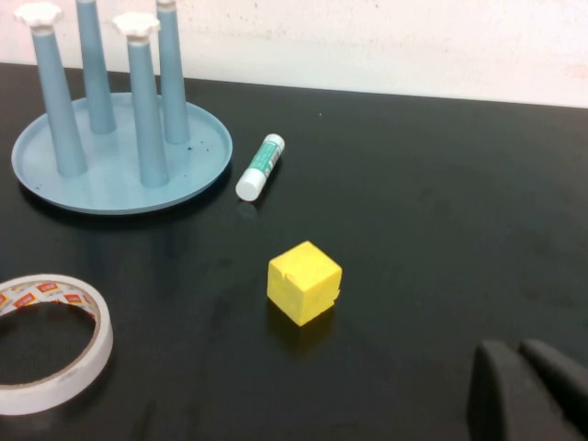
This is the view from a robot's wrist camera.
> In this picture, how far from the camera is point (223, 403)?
The camera sees point (223, 403) at a depth of 35.6 cm.
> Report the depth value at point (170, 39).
Seen from the camera, point (170, 39) lies at a depth of 50.3 cm.
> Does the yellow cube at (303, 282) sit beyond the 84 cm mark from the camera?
no
